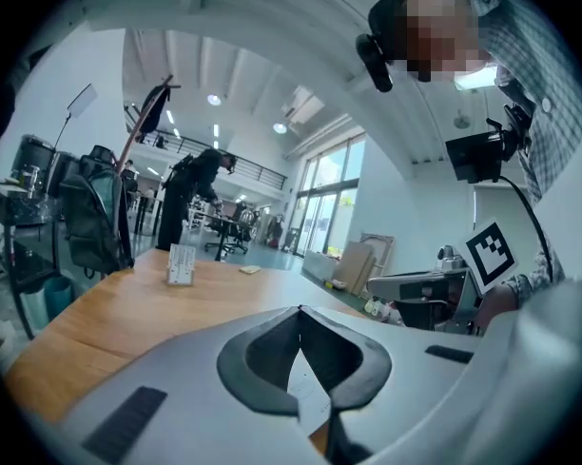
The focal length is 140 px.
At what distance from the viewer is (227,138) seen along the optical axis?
4.858 m

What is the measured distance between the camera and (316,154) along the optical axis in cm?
532.0

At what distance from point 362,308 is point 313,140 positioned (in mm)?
5255

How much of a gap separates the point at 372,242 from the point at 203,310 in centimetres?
296.3

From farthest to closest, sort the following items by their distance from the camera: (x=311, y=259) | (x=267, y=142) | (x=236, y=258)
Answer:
(x=267, y=142)
(x=311, y=259)
(x=236, y=258)

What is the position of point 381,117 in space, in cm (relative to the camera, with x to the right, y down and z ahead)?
(121.2, -156.3, 144.4)

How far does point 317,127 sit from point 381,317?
5.750 m

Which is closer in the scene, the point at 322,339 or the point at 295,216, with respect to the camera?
the point at 322,339

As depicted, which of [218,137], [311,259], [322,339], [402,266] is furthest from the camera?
[218,137]

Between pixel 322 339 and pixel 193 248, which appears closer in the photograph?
pixel 322 339

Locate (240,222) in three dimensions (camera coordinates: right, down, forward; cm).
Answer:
(-65.9, -13.6, 181.6)

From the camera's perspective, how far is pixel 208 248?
2787 millimetres

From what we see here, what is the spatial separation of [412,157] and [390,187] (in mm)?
744

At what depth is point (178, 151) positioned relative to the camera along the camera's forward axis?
4310 mm

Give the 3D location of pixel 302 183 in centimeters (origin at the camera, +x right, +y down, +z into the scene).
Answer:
(48.3, -203.5, 574.2)

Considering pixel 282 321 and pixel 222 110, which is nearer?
pixel 282 321

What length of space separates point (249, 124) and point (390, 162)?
511.5 centimetres

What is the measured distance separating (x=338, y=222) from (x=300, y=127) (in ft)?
12.799

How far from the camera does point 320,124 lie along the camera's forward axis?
4.249m

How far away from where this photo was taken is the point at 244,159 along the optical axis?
536.7 cm

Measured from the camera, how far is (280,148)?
5.792 meters

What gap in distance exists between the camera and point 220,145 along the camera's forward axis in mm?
4926

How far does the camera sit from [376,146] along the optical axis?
115.79 inches
